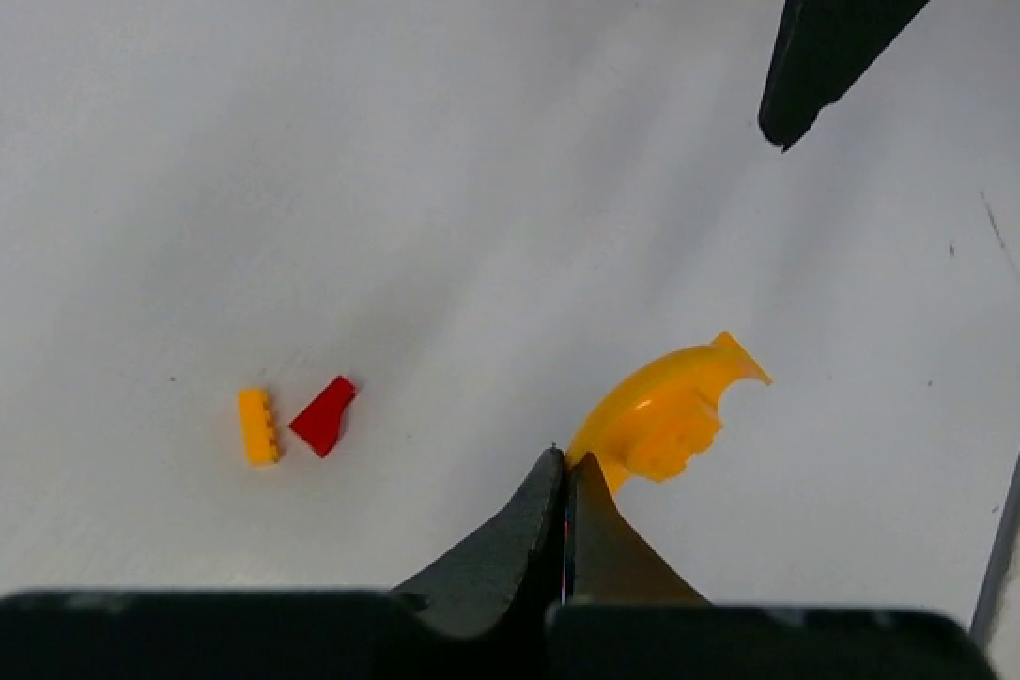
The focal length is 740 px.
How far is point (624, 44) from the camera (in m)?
0.434
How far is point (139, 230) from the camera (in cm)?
32.8
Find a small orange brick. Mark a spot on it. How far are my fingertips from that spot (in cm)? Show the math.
Where the fingertips would meet: pixel (569, 464), depth ≈ 14.9 cm
Small orange brick: pixel (254, 427), depth ≈ 31.0 cm
Forward = object depth − fingertip depth = 31.0 − 14.9 = 16.1 cm
Right of the fingertips ≈ -14.0 cm
Down from the fingertips ≈ 0.4 cm
Distance = √(forward² + right² + down²) = √(16.1² + (-14.0)² + 0.4²) = 21.3 cm
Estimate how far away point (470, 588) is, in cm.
8.0
